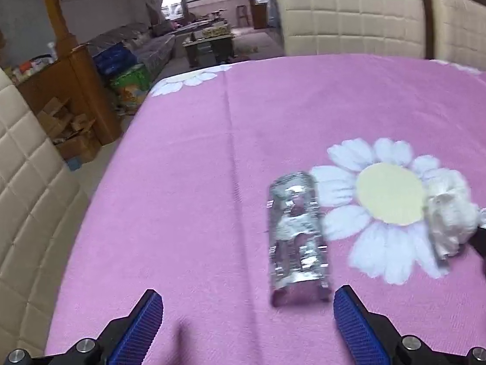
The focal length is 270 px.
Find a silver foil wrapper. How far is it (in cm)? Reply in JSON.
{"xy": [298, 237], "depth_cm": 13.1}
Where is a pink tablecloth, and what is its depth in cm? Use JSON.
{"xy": [205, 185], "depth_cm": 20.5}
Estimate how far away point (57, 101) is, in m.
1.54
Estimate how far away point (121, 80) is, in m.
2.00
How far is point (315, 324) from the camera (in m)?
0.12
